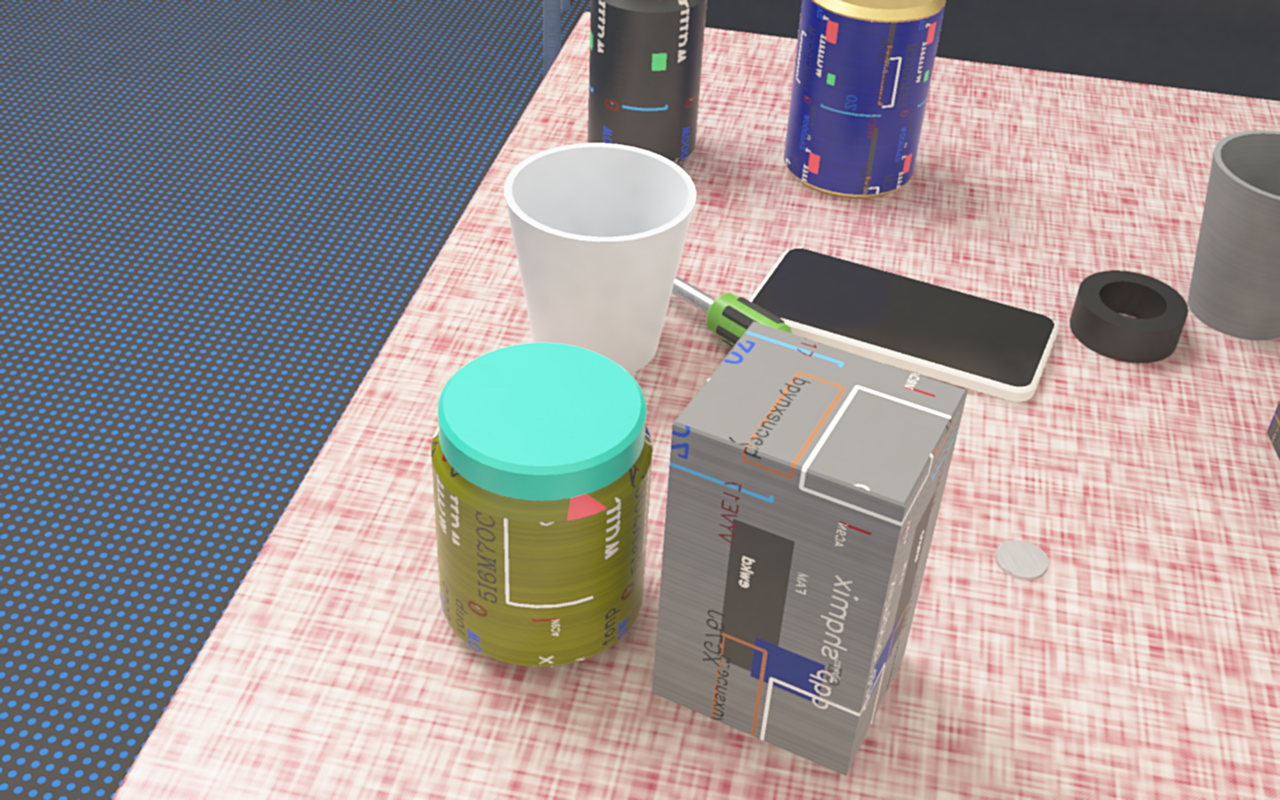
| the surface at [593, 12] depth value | 75.0 centimetres. |
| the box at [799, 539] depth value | 42.6 centimetres. |
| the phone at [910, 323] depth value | 67.4 centimetres. |
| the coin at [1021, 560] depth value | 56.0 centimetres. |
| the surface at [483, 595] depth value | 48.6 centimetres. |
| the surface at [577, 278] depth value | 59.9 centimetres. |
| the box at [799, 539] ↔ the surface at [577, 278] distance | 21.0 centimetres. |
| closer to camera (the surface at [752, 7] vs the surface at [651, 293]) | The surface at [651, 293]. |
